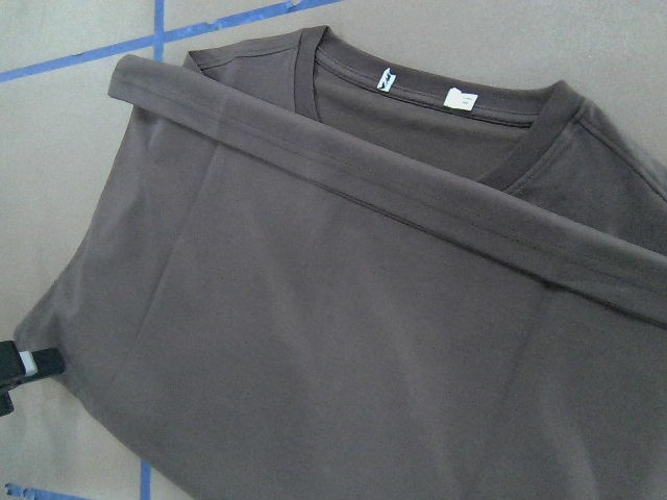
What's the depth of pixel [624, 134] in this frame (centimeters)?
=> I'd say 28.3 centimeters.
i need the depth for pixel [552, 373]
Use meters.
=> Its depth is about 0.286 meters.
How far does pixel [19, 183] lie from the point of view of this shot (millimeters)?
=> I'd say 455 millimeters.
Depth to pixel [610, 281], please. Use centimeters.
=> Looks like 27.9 centimeters.
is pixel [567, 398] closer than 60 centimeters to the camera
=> Yes.
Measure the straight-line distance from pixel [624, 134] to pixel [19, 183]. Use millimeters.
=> Straight line: 500 millimeters.
